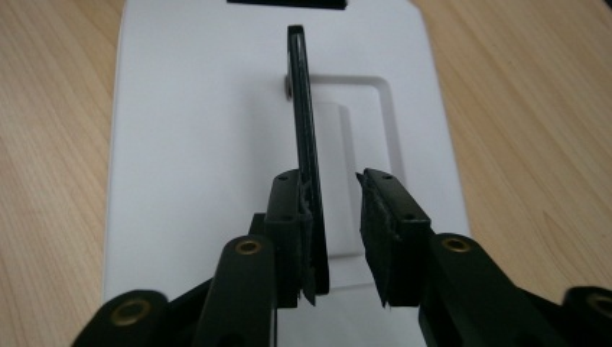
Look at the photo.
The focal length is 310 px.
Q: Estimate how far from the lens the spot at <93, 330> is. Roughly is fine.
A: Around 52mm
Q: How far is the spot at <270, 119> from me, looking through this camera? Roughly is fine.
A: Around 166mm
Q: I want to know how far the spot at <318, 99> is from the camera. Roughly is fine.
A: Around 179mm
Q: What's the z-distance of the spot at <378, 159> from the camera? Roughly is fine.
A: Around 181mm
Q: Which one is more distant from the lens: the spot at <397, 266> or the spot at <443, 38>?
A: The spot at <443, 38>
